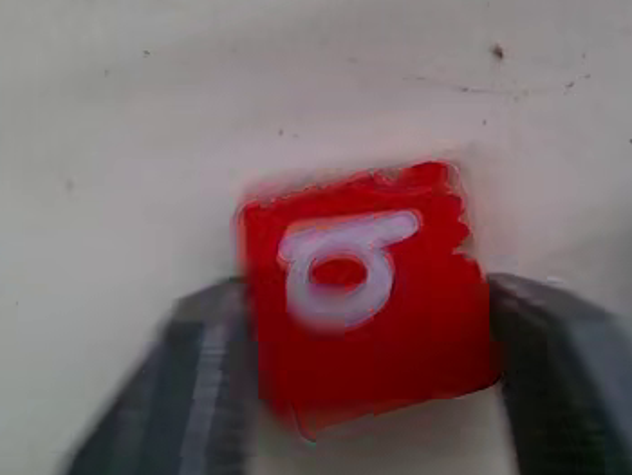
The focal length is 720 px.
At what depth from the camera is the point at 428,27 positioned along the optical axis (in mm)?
111

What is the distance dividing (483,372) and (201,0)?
0.230 feet

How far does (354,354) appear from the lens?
0.310 feet

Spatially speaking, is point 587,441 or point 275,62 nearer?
point 587,441

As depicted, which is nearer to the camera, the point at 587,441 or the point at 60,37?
the point at 587,441

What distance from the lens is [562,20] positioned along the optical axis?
0.362ft

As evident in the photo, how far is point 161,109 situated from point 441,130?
4.3cm

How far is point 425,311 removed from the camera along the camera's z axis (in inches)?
3.70

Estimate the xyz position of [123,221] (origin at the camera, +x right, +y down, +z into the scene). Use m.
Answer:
(-0.029, -0.002, 0.107)

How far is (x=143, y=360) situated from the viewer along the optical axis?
74 mm

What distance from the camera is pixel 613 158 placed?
0.107 metres

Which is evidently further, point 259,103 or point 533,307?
point 259,103

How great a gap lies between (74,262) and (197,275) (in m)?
0.019

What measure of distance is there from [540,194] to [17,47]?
0.276 ft

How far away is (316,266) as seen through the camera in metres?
0.095

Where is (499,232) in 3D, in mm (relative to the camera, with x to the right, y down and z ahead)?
(27, -1, 106)

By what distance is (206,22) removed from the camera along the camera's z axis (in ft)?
0.363

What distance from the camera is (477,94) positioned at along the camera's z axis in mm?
109

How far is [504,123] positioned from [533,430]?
4.9 centimetres

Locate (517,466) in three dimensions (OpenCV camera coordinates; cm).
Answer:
(2.3, 2.7, 8.1)

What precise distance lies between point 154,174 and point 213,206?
0.035ft
